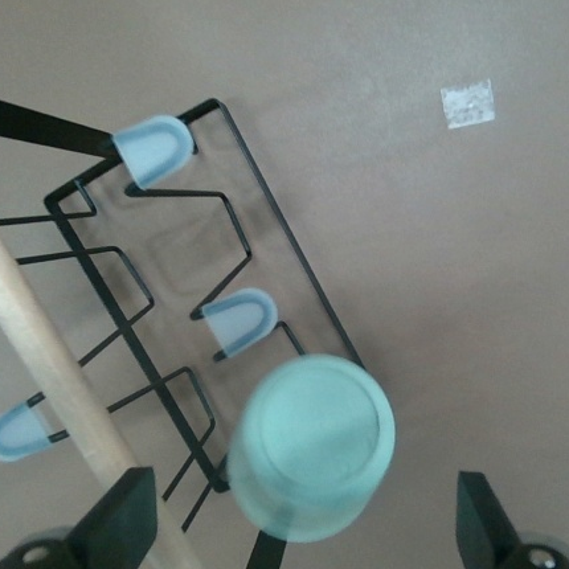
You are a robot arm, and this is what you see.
Question: How far does the mint cup sit from the gripper fingertips, in millimeters?
Answer: 45 mm

